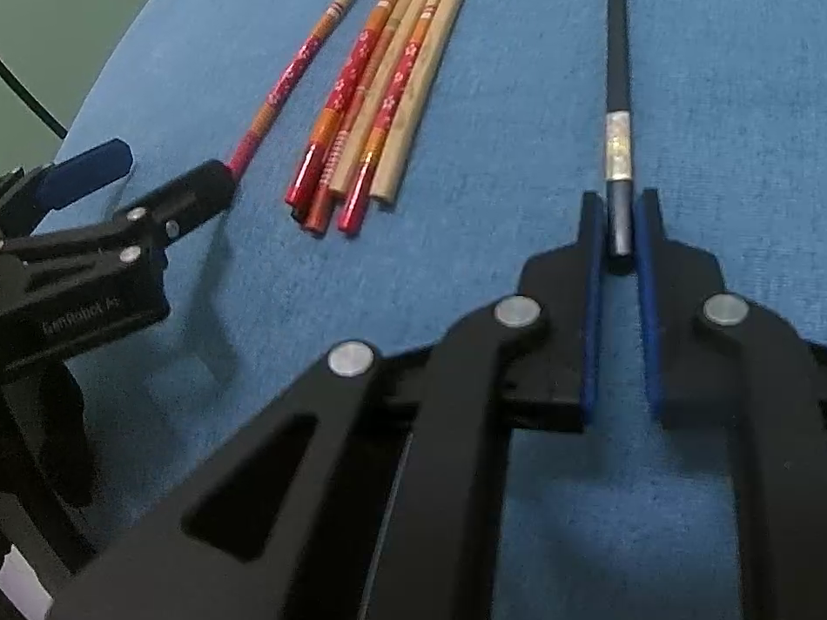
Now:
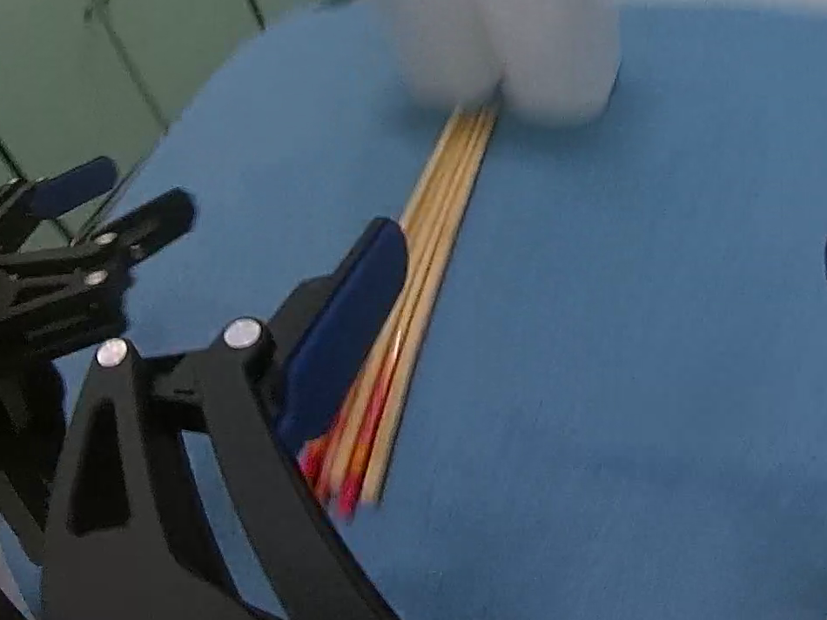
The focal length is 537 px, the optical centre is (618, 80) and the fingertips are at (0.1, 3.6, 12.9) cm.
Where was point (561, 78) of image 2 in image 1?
out of view
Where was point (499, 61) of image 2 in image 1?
out of view
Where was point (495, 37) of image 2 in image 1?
out of view
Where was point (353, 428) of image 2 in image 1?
[368, 110]
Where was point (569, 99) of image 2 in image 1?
out of view
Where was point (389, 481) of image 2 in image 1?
[412, 164]
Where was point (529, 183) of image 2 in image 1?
out of view
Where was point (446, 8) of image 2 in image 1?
out of view
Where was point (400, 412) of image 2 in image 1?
[430, 80]
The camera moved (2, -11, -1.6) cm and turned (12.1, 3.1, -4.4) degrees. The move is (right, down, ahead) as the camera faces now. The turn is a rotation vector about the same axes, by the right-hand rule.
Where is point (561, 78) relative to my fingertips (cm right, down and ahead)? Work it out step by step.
In image 1: out of view, so can't triangulate
Depth ≈ 31.1 cm
Right of the camera = (x − centre x) × depth ÷ focal length = (561 − 618) × 31.1 ÷ 537 = -3.3 cm
Down from the camera = (y − centre y) × depth ÷ focal length = (78 − 80) × 31.1 ÷ 537 = -0.1 cm
From the fingertips = (right, down, depth) − fingertips = (-3.3, -0.1, 31.1) − (0.1, 3.6, 12.9) = (-3.4, -3.7, 18.2) cm
Would closing now pinch that exact spot? no
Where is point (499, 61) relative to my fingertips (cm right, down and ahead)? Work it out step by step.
In image 1: out of view, so can't triangulate
Depth ≈ 32.1 cm
Right of the camera ≈ -7.3 cm
Down from the camera ≈ -1.2 cm
From the fingertips = (right, down, depth) − fingertips = (-7.3, -1.2, 32.1) − (0.1, 3.6, 12.9) = (-7.4, -4.8, 19.2) cm
Would closing now pinch that exact spot? no
